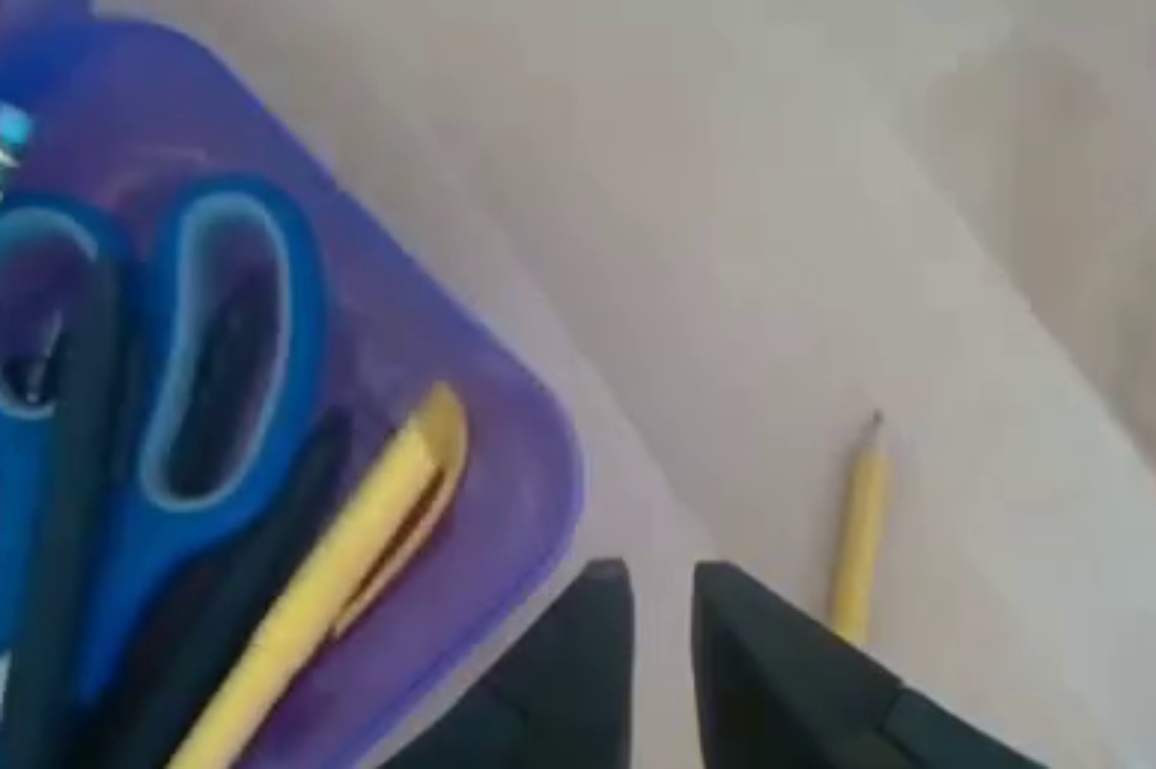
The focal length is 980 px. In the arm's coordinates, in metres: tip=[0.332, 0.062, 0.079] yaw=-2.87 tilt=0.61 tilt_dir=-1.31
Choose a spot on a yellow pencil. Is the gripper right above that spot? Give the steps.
Yellow pencil: pixel (850, 603)
Spot straight below the gripper: (625, 670)
Gap right in the picture ≈ 0.046 m
Gap up in the picture ≈ 0.013 m
Picture right, in the arm's axes = (cos(yaw), sin(yaw)) = (cos(-2.87), sin(-2.87)) = (-0.963, -0.268)
Picture up, in the arm's axes = (-sin(yaw), cos(yaw)) = (0.268, -0.963)
Move = gap right * picture right + gap up * picture up = 0.046 * (-0.963, -0.268) + 0.013 * (0.268, -0.963) = (-0.041, -0.025) m
Goal = tip + move = (0.332, 0.062) + (-0.041, -0.025) = (0.291, 0.037) m
Length of the move = sqrt((-0.041)^2 + (-0.025)^2) = 0.048 m
Lined up (within 0.02 m)? 0.048 >= 0.02, so no
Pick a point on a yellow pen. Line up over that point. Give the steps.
Yellow pen: pixel (379, 529)
Spot straight below the gripper: (625, 670)
Gap right in the picture ≈ -0.046 m
Gap up in the picture ≈ 0.024 m
Picture right, in the arm's axes = (cos(yaw), sin(yaw)) = (cos(-2.87), sin(-2.87)) = (-0.963, -0.268)
Picture up, in the arm's axes = (-sin(yaw), cos(yaw)) = (0.268, -0.963)
Move = gap right * picture right + gap up * picture up = -0.046 * (-0.963, -0.268) + 0.024 * (0.268, -0.963) = (0.051, -0.011) m
Goal = tip + move = (0.332, 0.062) + (0.051, -0.011) = (0.383, 0.051) m
Length of the move = sqrt(0.051^2 + (-0.011)^2) = 0.052 m
Lined up before the move (within 0.02 m)? 0.052 >= 0.02, so no
